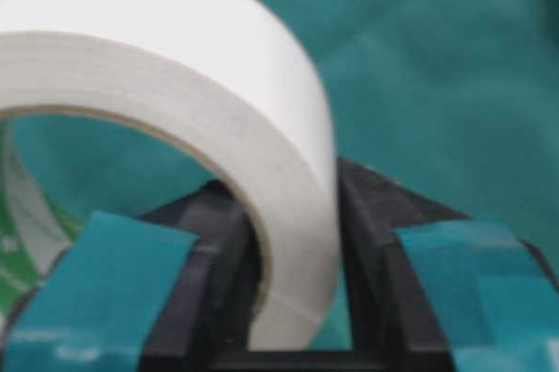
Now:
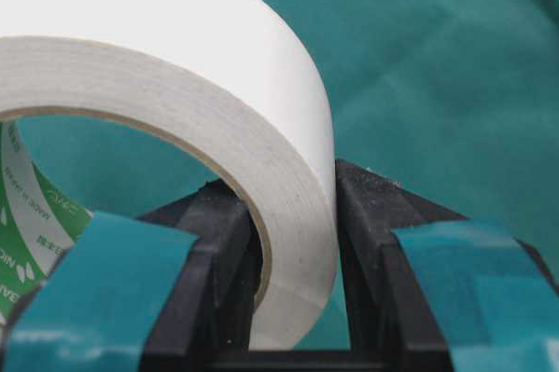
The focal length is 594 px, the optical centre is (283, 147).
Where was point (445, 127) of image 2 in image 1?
[420, 94]
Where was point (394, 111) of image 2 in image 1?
[369, 75]
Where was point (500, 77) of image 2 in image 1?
[479, 47]
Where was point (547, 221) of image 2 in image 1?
[515, 194]
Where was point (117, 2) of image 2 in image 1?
out of view
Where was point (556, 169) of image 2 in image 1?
[528, 143]
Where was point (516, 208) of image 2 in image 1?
[486, 180]
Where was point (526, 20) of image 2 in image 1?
out of view
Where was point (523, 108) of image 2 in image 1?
[499, 79]
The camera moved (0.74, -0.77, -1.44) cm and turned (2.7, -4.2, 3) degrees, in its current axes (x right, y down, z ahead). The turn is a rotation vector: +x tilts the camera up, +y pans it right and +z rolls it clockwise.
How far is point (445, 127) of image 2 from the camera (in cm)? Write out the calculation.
In image 1: (420, 94)
Lens distortion: small
With the camera's turn undone = (420, 94) rotated by (-2.7, 4.2, -3) degrees = (464, 113)
Parallax in x = 464 - 445 = 19 px
Pixels from centre = 464 - 283 = 181 px
Depth = (focal length * move right - pixels from centre * move ahead) / parallax = (594 * 0.74 - 181 * (-1.44)) / 19 = (439.56 - (-260.64)) / 19 = 700.2 / 19 = 36.9 cm
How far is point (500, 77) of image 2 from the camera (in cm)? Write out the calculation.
In image 1: (479, 47)
Lens distortion: small
With the camera's turn undone = (479, 47) rotated by (-2.7, 4.2, -3) degrees = (522, 62)
Parallax in x = 522 - 500 = 22 px
Pixels from centre = 522 - 283 = 239 px
Depth = (focal length * move right - pixels from centre * move ahead) / parallax = (594 * 0.74 - 239 * (-1.44)) / 22 = (439.56 - (-344.16)) / 22 = 783.72 / 22 = 35.6 cm
